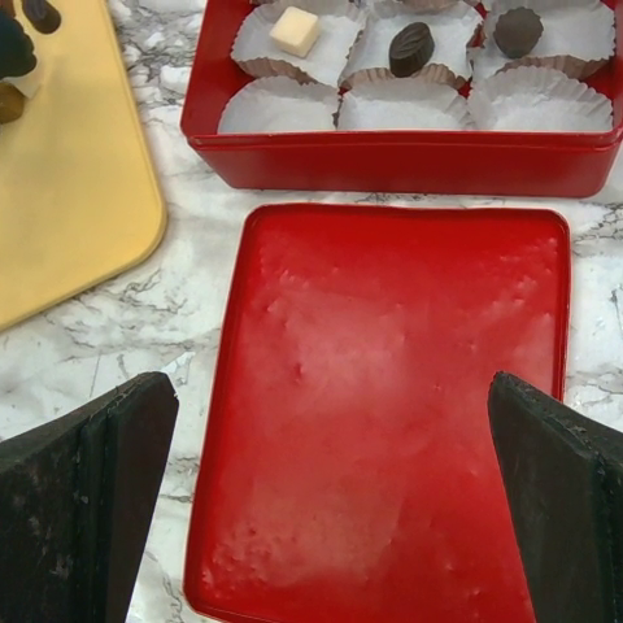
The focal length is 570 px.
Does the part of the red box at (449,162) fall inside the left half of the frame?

no

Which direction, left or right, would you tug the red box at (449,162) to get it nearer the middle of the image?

left

